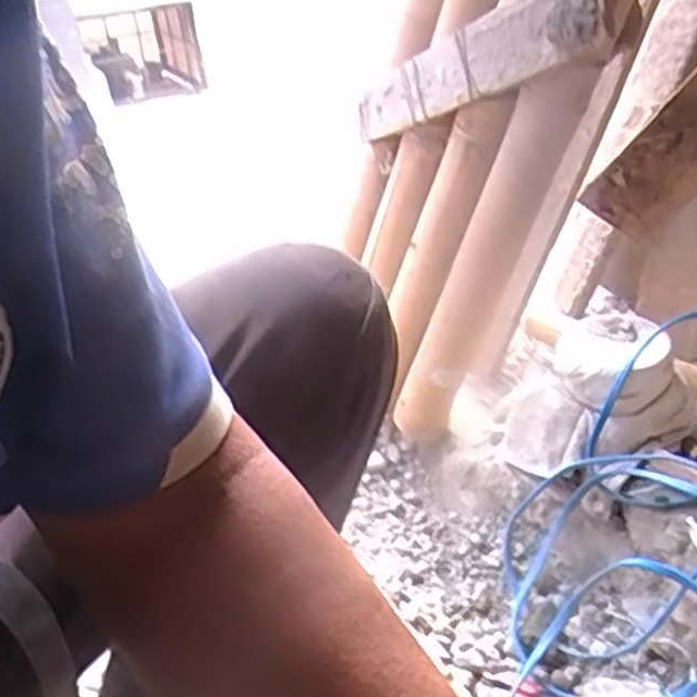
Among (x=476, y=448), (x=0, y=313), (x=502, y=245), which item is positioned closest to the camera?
(x=0, y=313)

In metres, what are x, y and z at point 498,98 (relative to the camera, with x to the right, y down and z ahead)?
(0.154, -0.258, 0.850)

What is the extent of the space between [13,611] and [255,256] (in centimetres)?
23.1

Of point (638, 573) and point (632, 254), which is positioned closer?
point (638, 573)

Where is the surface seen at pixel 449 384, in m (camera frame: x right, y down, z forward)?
(0.122, 0.044, 1.012)

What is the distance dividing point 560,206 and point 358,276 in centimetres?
70.6

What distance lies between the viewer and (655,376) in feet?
2.862

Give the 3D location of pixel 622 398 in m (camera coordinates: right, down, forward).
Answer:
(0.296, 0.053, 0.899)

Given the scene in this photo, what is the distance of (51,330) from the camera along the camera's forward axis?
25.4 cm

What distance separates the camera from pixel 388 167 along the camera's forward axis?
3.383 ft

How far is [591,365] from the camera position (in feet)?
2.968

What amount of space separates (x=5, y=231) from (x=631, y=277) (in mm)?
1013

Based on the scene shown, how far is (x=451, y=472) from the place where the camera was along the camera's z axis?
1.057 metres

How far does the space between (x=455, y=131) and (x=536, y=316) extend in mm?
381

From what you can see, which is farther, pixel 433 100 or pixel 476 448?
pixel 476 448

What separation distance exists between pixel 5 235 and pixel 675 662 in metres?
0.743

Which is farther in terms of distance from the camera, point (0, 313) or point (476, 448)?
point (476, 448)

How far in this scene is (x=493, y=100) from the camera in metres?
0.852

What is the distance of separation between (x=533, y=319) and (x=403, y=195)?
1.013ft

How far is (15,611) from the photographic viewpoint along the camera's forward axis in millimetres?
397

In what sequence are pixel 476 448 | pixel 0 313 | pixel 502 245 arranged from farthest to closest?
pixel 476 448, pixel 502 245, pixel 0 313

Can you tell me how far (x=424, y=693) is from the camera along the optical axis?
312 mm

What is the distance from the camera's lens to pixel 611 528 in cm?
89.7
